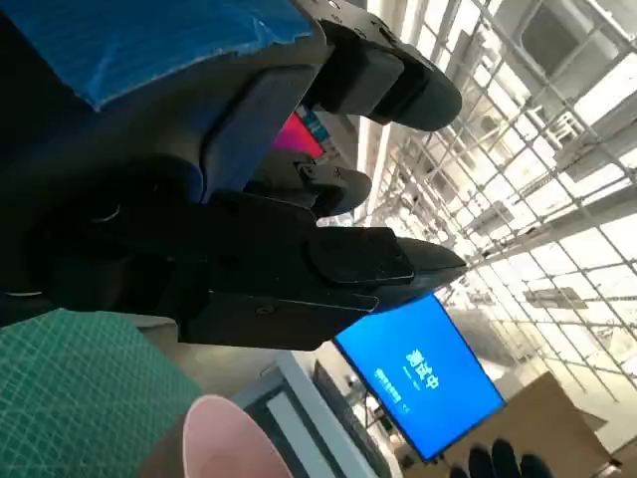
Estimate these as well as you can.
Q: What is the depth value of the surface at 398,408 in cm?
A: 118.7
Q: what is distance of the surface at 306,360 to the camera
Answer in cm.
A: 114.3
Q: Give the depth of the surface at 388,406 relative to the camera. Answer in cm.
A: 118.4
